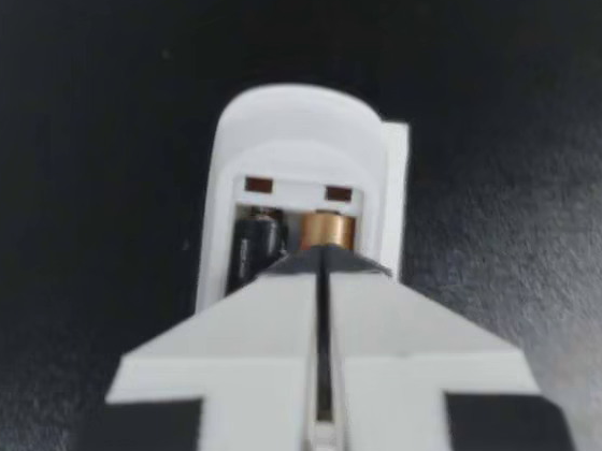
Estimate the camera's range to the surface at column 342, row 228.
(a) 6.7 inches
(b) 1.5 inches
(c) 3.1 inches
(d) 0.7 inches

(a) 6.7 inches

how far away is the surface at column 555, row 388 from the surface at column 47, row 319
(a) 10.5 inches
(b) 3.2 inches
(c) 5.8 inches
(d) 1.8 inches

(c) 5.8 inches

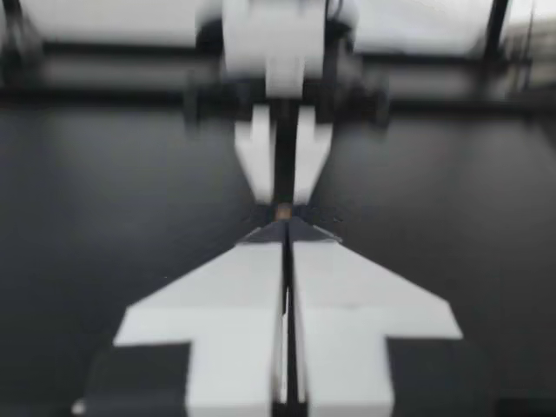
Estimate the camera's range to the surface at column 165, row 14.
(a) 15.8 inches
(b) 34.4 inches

(b) 34.4 inches

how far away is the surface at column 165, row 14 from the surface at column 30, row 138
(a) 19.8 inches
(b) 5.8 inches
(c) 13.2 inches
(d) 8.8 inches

(c) 13.2 inches

